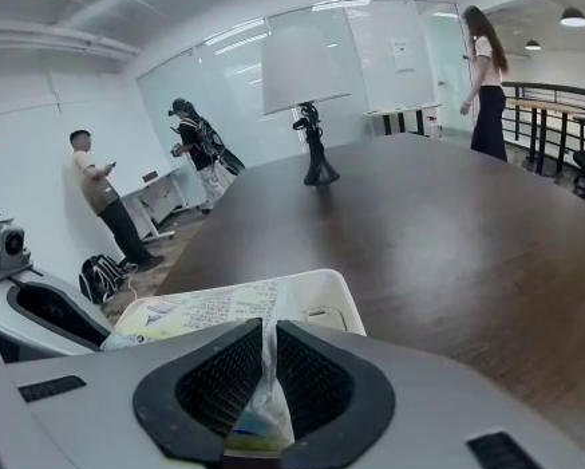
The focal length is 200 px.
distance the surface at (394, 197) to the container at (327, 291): 11 in
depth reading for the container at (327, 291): 6 in
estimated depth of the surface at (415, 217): 12 in
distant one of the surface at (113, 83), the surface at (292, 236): the surface at (113, 83)
